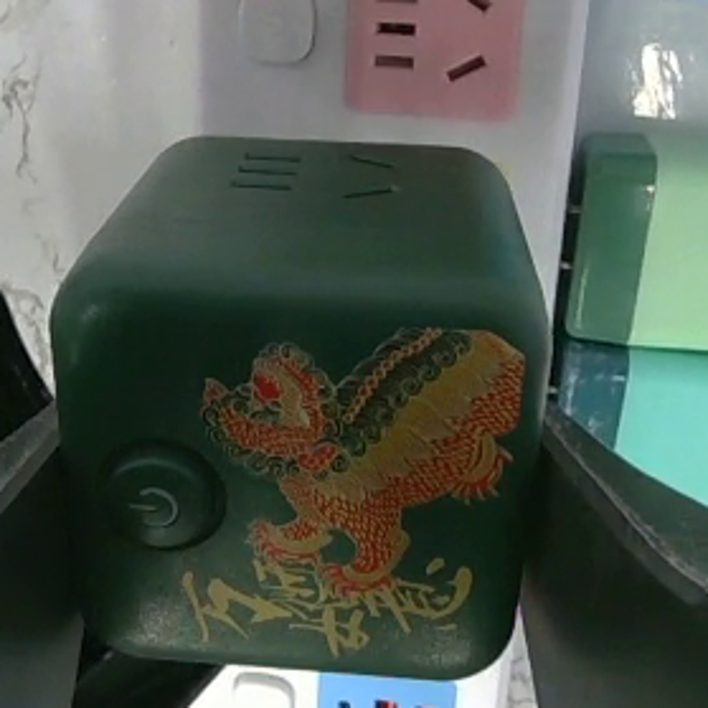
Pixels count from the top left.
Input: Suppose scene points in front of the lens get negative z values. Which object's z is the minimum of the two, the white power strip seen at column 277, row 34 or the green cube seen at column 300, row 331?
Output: the white power strip
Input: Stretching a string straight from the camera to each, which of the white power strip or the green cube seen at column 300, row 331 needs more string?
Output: the white power strip
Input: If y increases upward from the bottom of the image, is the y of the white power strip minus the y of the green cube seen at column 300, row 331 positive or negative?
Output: positive
